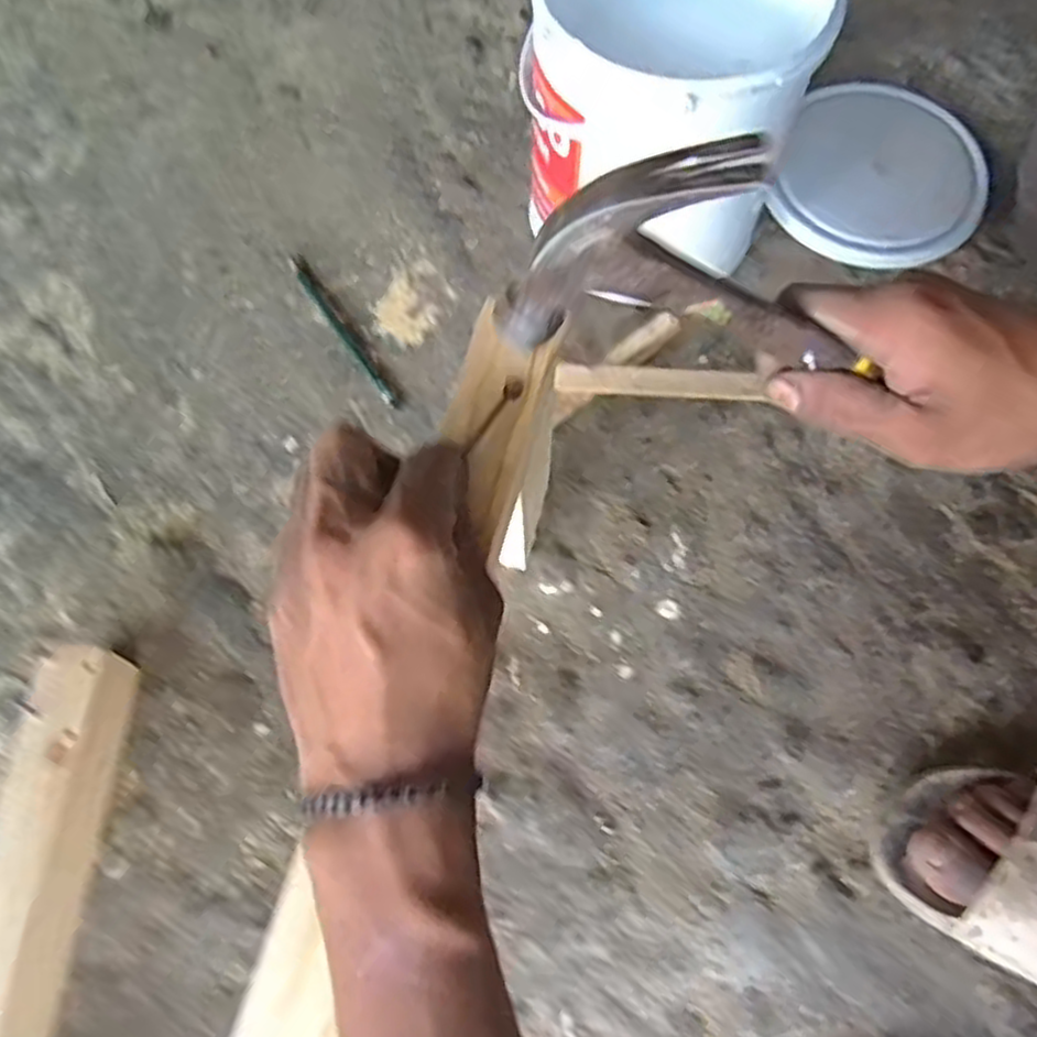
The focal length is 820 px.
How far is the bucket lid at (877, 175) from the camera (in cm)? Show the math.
Edge pixels: (767, 193), (989, 192)
Real size across the view ≈ 17.2 cm
Size in pixels = √((989 − 767)² + (193 − 192)²) = 222 px
Distance = focal length × real size / size in pixels = 820 × 17.2 / 222 = 63.5 cm
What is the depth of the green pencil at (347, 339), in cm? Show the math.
Edge pixels: (291, 256), (400, 406)
Real size across the view ≈ 13.7 cm
Size in pixels = √((400 − 291)² + (406 − 256)²) = 185 px
Distance = focal length × real size / size in pixels = 820 × 13.7 / 185 = 60.7 cm
